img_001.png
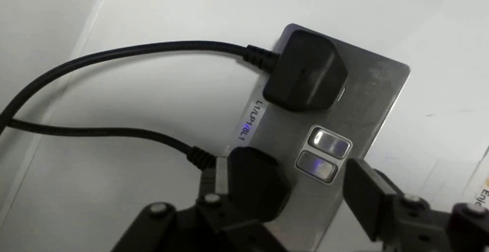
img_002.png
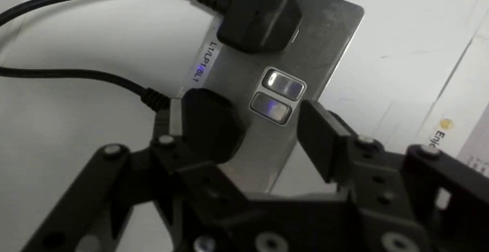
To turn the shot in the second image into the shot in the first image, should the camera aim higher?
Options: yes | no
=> yes
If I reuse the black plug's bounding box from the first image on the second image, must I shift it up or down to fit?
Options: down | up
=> up
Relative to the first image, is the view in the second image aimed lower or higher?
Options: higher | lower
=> lower
